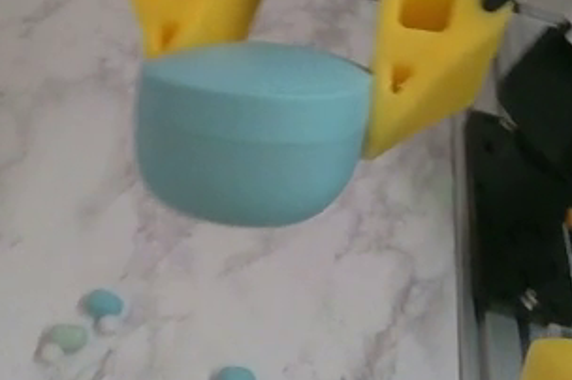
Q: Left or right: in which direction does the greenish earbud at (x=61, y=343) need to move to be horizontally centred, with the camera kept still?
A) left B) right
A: B
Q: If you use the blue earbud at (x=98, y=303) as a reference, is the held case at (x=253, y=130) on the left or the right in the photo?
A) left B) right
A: B
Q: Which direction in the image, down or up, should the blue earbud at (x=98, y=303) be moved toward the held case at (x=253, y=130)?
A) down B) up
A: B
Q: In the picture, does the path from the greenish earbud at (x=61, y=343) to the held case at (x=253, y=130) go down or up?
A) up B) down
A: A
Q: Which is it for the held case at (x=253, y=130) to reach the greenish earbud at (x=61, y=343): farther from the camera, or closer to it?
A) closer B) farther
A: B
